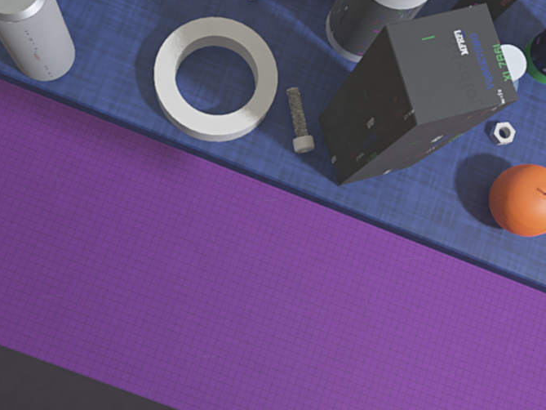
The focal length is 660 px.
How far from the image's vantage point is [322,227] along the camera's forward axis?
58.97 inches

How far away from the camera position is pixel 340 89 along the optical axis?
0.543 meters

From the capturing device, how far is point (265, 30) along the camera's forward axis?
638mm

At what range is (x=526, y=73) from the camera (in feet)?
2.195

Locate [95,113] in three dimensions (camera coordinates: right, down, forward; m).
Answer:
(-0.167, -0.085, 0.620)

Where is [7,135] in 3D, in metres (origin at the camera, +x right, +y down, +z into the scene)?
(-0.575, -0.151, 1.433)

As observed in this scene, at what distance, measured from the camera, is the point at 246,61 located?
0.630m

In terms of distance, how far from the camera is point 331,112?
22.96 inches

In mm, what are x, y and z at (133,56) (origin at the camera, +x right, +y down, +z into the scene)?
(-130, -138, 616)

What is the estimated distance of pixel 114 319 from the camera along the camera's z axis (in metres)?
1.404

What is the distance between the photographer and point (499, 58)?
43.2 centimetres

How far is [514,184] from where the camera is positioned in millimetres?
591
